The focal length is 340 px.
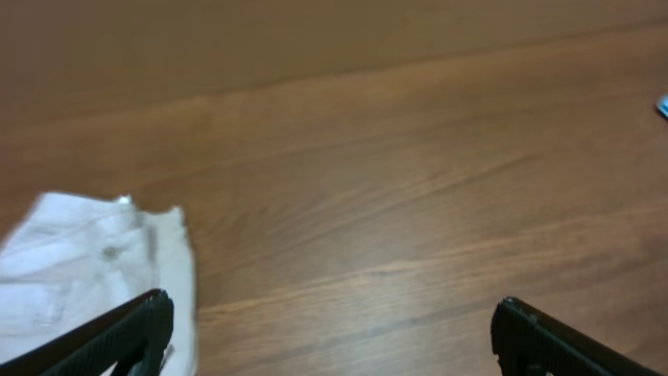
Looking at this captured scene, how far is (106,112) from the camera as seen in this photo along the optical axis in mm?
583

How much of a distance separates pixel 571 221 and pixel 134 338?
0.56m

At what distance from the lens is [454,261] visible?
0.45 metres

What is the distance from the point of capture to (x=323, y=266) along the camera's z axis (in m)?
0.45

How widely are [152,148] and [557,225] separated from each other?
2.055 feet

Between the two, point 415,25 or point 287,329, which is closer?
point 287,329

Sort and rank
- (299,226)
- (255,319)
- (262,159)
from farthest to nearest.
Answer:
(262,159) → (299,226) → (255,319)

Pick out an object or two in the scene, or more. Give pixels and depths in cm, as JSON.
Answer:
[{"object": "shorts", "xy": [85, 265], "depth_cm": 38.3}]

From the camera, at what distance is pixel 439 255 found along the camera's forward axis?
456 mm

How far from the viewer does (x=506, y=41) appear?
0.68 metres

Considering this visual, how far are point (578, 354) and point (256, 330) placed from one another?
15.50 inches

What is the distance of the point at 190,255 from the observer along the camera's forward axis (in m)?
0.43

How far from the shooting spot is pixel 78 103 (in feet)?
1.88

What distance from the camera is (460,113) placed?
589 millimetres

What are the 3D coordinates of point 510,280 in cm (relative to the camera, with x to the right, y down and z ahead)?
(23.0, 11.9, 43.9)

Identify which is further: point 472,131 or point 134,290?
point 472,131

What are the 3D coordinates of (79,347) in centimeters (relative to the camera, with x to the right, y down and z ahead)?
(-4.7, 2.9, 6.2)

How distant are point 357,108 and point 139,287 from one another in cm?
42.2
